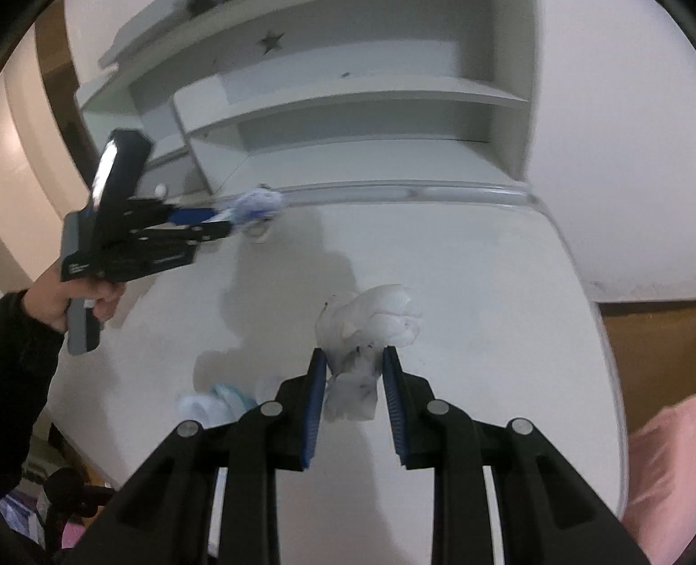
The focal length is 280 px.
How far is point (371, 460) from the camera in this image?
0.483 feet

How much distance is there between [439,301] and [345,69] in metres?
0.394

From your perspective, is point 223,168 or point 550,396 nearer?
point 550,396

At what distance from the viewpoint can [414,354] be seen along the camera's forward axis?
19.0cm

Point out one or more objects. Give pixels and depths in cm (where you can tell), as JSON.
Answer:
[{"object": "white desk", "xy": [466, 273], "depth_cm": 22.9}, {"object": "dark sleeve", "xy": [18, 354]}]

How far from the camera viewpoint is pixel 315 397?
8.8 centimetres

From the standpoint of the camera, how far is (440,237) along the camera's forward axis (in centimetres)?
26.2

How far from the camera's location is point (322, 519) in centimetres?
12.4

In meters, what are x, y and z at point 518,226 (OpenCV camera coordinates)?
(0.184, -0.061, 0.258)

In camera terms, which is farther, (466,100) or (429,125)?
(429,125)

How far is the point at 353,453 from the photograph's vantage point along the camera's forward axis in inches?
5.99

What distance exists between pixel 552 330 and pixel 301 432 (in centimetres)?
20.8

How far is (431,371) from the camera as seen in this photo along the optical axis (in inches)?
7.08

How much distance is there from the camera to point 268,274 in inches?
10.40

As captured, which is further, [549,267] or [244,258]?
[244,258]

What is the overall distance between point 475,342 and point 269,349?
15.8cm

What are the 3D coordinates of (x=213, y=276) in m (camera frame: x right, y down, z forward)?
(-0.145, -0.007, 0.276)
